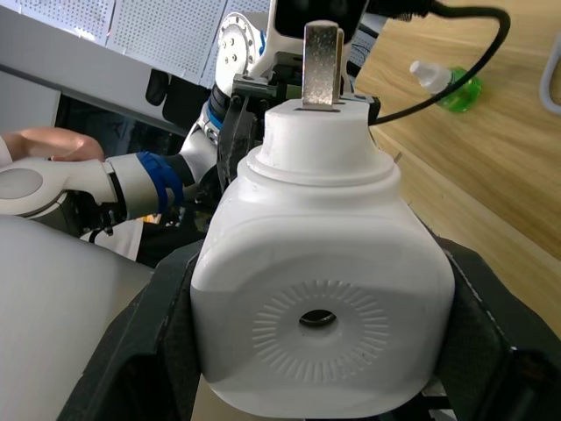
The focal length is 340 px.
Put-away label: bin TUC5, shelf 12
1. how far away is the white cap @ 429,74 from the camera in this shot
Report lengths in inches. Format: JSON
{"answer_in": 14.1}
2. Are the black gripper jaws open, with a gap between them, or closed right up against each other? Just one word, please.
Open
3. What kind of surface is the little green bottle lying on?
a light wooden tabletop
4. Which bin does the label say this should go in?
bin TUC5
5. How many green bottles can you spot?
There is one green bottle.
